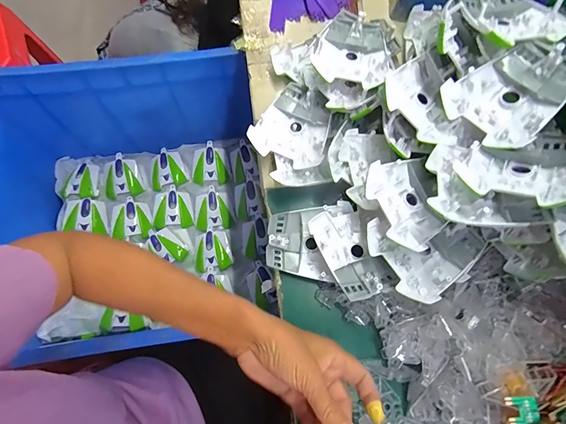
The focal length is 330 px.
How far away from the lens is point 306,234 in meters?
0.423

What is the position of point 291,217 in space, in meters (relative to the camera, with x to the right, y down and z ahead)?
(0.010, 0.007, 0.424)

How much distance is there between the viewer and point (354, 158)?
1.356ft

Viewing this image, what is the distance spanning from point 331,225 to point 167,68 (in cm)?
42.7

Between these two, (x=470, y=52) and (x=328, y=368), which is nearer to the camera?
(x=328, y=368)

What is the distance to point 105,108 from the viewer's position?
676 mm

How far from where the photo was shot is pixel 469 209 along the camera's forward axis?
33.0 centimetres

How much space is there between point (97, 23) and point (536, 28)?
1889 millimetres

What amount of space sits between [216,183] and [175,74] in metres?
0.283

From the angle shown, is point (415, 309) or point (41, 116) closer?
point (415, 309)

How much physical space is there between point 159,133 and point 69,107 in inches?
7.28

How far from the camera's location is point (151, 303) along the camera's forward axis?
1.035 ft

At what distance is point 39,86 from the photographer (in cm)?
59.0

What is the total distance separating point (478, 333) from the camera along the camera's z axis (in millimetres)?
348

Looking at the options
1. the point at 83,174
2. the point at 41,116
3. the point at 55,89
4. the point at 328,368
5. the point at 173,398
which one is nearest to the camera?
the point at 328,368

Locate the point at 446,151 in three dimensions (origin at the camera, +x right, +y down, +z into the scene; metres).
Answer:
(0.174, -0.064, 0.355)

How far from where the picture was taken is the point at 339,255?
0.398 m

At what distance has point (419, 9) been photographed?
424 mm

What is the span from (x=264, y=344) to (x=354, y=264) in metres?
0.154

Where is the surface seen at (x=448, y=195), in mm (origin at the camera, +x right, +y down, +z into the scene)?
(166, -17, 332)

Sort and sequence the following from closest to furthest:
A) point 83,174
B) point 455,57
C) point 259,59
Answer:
1. point 455,57
2. point 259,59
3. point 83,174

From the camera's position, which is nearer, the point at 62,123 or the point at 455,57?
the point at 455,57

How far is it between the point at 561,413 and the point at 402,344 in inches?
5.41
